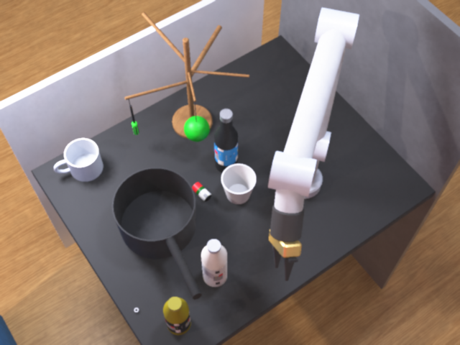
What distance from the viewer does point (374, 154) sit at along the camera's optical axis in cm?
173.4

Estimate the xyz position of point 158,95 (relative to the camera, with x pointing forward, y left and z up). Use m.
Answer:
(2.007, 0.226, 0.242)

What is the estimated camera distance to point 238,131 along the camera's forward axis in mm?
1769

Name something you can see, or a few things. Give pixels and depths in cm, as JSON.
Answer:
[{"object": "bottle", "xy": [226, 141], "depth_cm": 157.5}]

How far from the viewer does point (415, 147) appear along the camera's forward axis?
5.423 feet

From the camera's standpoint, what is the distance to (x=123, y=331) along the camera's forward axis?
220.8 cm

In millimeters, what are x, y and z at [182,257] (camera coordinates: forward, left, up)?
(1444, 109, -194)

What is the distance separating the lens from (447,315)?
224.3 centimetres

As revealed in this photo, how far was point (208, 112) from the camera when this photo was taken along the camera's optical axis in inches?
70.28

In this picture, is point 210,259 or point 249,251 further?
point 249,251

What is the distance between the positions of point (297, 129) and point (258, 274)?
18.79 inches

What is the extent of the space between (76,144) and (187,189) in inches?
13.21

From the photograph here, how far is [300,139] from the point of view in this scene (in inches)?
47.56

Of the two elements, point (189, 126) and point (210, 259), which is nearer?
point (210, 259)

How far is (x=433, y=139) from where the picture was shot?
156.6 centimetres

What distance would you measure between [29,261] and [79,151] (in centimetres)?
81.2

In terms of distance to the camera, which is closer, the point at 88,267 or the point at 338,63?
the point at 338,63

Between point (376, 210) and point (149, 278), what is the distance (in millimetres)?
606
